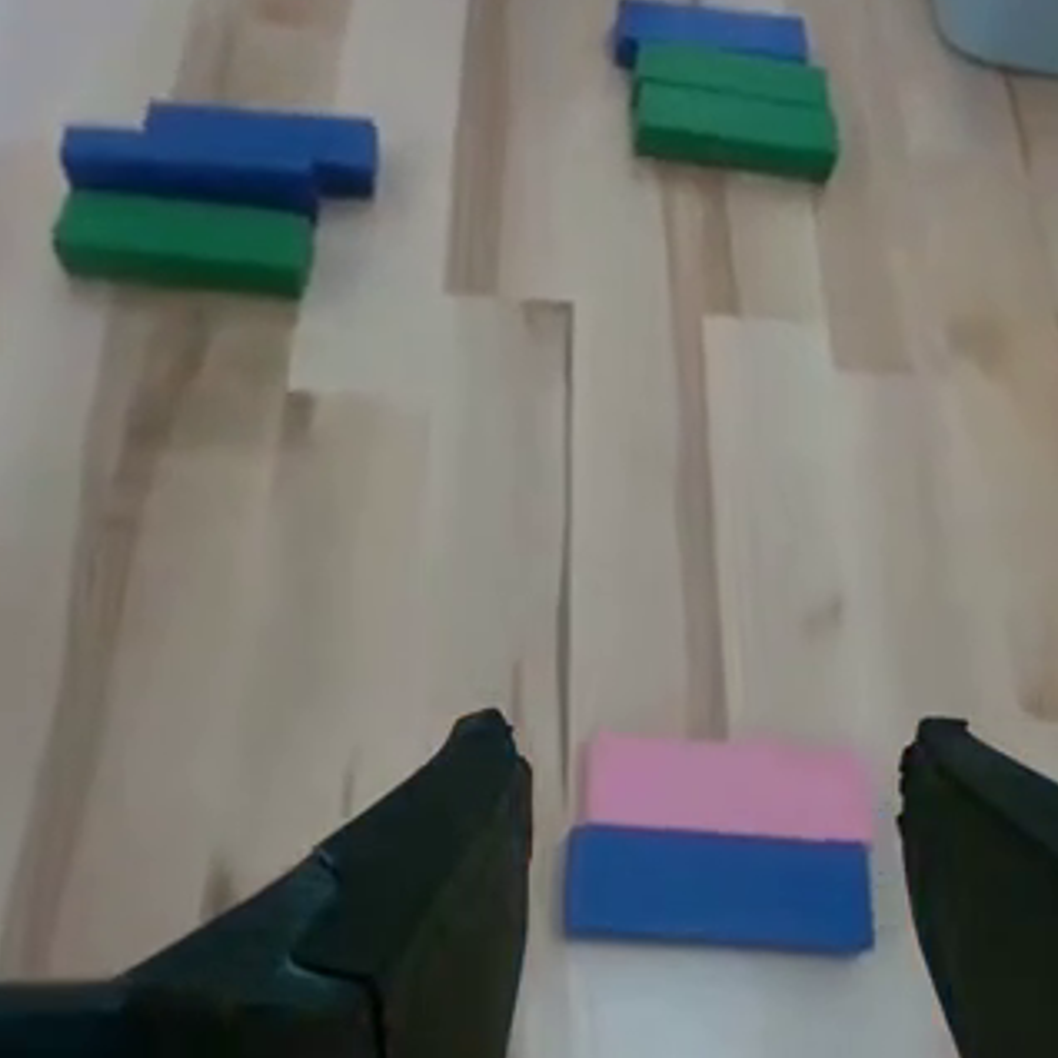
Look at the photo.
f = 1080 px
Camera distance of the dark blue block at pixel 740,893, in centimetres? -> 26.0
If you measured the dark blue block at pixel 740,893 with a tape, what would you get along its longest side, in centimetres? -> 7.5
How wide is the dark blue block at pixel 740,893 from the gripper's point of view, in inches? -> 1.0
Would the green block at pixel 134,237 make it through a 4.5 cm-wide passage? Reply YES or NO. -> YES
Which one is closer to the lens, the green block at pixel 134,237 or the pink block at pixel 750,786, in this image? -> pink block
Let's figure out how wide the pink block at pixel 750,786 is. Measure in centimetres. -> 2.3
